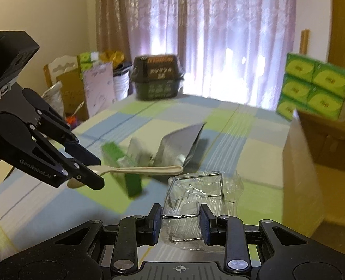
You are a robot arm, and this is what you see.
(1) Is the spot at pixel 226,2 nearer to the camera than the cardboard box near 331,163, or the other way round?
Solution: cardboard box near 331,163
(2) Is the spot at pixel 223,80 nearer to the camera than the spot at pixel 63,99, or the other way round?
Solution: spot at pixel 63,99
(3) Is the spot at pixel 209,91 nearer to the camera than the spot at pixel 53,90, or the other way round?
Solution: spot at pixel 53,90
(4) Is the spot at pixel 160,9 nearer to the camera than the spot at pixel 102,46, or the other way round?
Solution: spot at pixel 160,9
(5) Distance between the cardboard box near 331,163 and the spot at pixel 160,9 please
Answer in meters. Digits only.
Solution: 1.65
